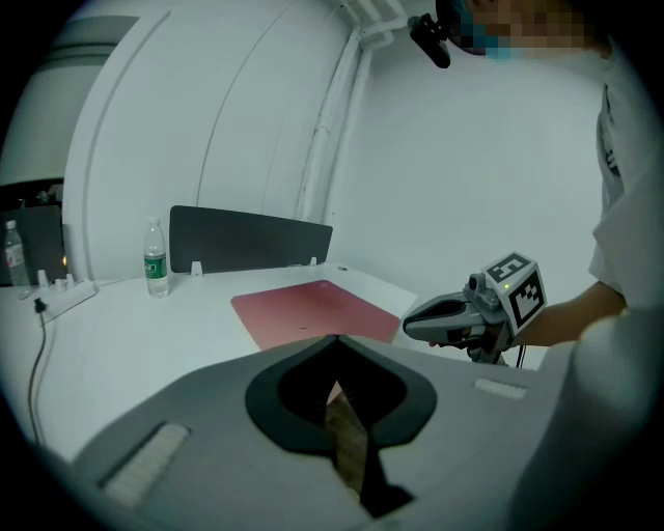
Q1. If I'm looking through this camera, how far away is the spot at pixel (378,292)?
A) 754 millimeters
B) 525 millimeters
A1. A

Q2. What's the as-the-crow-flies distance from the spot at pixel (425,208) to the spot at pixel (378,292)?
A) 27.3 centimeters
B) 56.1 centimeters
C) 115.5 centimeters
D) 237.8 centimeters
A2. B

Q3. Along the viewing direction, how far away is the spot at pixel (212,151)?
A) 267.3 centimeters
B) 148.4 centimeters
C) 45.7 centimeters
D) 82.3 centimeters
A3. C

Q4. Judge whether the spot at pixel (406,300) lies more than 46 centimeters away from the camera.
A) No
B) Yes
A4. B

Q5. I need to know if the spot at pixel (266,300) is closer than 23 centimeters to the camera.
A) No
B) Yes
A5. A

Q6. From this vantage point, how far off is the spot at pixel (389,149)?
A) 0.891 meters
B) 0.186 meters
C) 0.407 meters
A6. A

